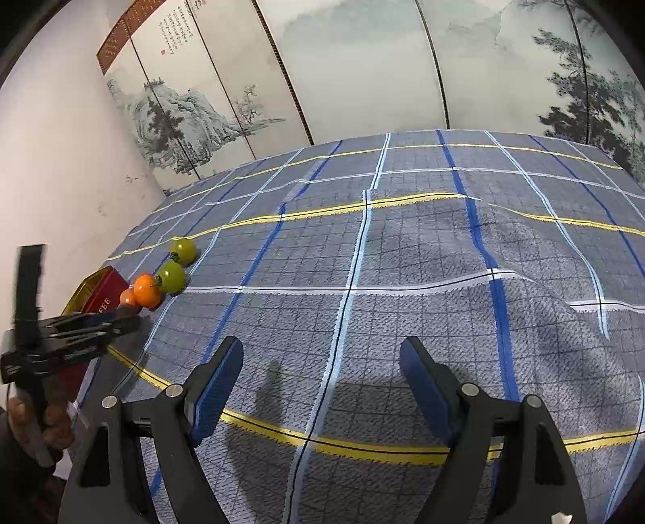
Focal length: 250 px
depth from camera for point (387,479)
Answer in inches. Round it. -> 3 inches
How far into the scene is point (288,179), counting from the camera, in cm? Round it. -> 40 centimeters
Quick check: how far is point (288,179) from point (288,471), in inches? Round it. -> 16 inches
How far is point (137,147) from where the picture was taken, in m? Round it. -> 1.35 meters
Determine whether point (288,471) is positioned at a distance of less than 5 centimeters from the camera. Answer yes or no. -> No
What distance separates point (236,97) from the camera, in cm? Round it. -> 90 centimeters
